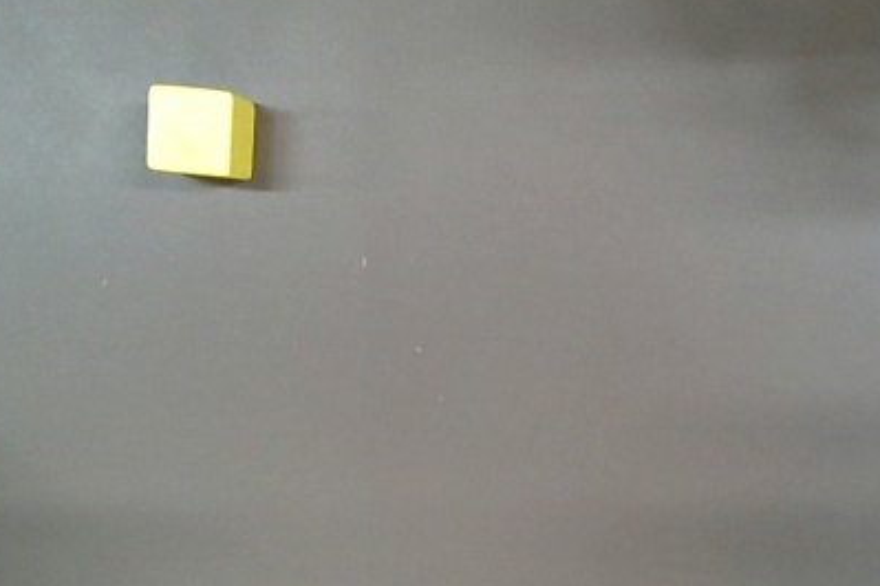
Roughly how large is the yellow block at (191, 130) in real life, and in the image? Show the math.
Physical span ≈ 6.0 cm
Endpoints: (149, 126), (252, 137)
Span in pixels = √((252 − 149)² + (137 − 126)²) = 104 px
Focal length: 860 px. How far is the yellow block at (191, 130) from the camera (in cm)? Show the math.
Depth = focal length × physical span ÷ span in pixels = 860 × 6.0 ÷ 104 = 49.6 cm
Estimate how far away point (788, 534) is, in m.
0.60
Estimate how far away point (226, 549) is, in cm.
59.7
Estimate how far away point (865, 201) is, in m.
0.56
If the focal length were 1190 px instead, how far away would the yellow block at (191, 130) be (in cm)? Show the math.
Depth = focal length × physical span ÷ span in pixels = 1190 × 6.0 ÷ 104 = 68.7 cm
